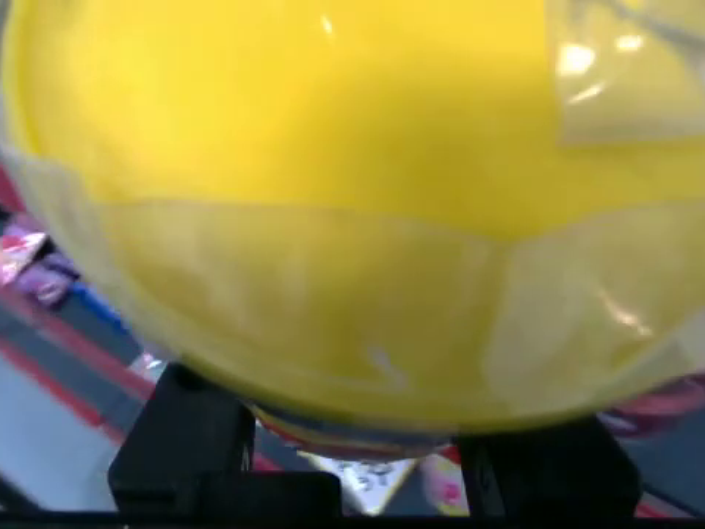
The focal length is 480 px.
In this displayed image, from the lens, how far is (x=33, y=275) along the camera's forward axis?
830mm

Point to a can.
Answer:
[354, 191]

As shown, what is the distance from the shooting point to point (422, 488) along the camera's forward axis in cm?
65.2

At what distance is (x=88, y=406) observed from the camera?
1.11 meters

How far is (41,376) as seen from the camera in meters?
1.15

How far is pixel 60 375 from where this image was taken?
115.0cm

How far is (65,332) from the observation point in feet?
2.54

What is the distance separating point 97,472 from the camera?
1081 mm

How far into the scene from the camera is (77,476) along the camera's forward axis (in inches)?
42.24
